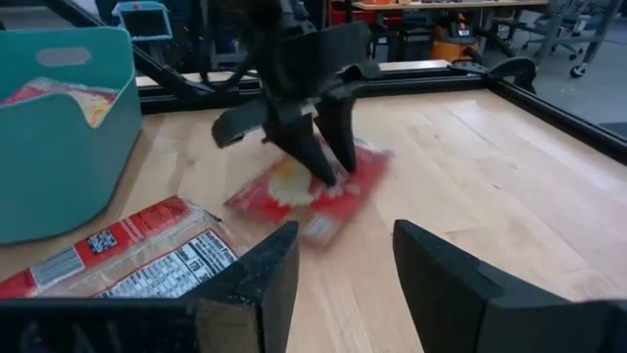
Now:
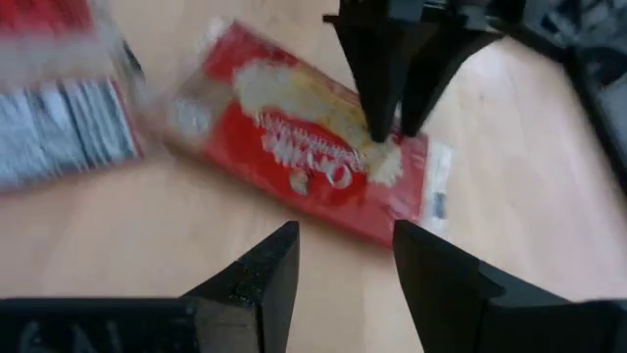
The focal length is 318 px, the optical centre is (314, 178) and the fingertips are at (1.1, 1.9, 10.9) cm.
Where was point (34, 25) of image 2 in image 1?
[166, 223]
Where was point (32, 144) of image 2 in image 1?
[187, 275]
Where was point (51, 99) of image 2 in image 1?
[187, 251]
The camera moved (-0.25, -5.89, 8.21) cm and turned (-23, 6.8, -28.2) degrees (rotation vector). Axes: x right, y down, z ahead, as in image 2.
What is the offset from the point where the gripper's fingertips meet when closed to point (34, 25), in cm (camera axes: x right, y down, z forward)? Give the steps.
In image 1: (166, 223)
Lens distortion: small
With the camera's turn undone = (166, 223) rotated by (23, -6.8, 28.2) degrees = (134, -2)
Disparity in x = 134 - 34 = 100 px
Pixels from centre = 134 - 314 = -180 px
Depth = (focal length * move right - pixels from centre * move ahead) / disparity = (318 * (-0.25) - (-180) * 8.21) / 100 = (-79.5 - (-1477.8)) / 100 = 1398.3 / 100 = 14.0 cm
Right of the camera ~ -12.5 cm
Down from the camera ~ -6.8 cm
From the fingertips = (right, down, depth) - fingertips = (-12.5, -6.8, 14.0) - (1.1, 1.9, 10.9) = (-13.6, -8.7, 3.1) cm
If I closed now, would that point be between the fingertips? no
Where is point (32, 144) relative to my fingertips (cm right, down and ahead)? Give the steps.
In image 1: (187, 275)
Lens distortion: small
With the camera's turn undone = (187, 275) rotated by (23, -6.8, 28.2) degrees = (141, 66)
Disparity in x = 141 - 32 = 109 px
Pixels from centre = 141 - 314 = -173 px
Depth = (focal length * move right - pixels from centre * move ahead) / disparity = (318 * (-0.25) - (-173) * 8.21) / 109 = (-79.5 - (-1420.33)) / 109 = 1340.83 / 109 = 12.3 cm
Right of the camera ~ -11.1 cm
Down from the camera ~ -1.3 cm
From the fingertips = (right, down, depth) - fingertips = (-11.1, -1.3, 12.3) - (1.1, 1.9, 10.9) = (-12.2, -3.2, 1.4) cm
If I closed now, would that point be between the fingertips? no
